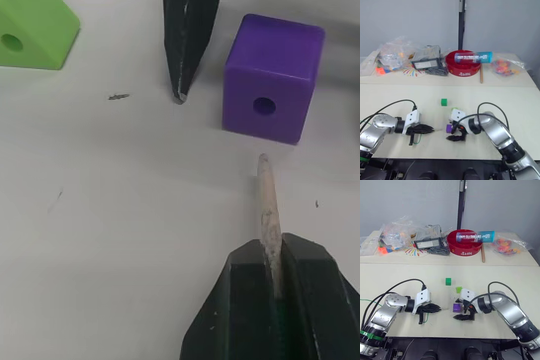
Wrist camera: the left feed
Next: overall length of the purple block at pixel (274, 74). Measure in cm. Reply in plain English.
=> Measured end to end, the purple block at pixel (274, 74) is approximately 3.8 cm.
Width of the purple block at pixel (274, 74) please. Measure in cm. Reply in plain English.
=> The span of the purple block at pixel (274, 74) from edge to edge is 2.7 cm.
Compute the depth of the purple block at pixel (274, 74) in camera coordinates. Measure in cm. Reply in plain English.
=> From the lens, the purple block at pixel (274, 74) is about 11.3 cm away.
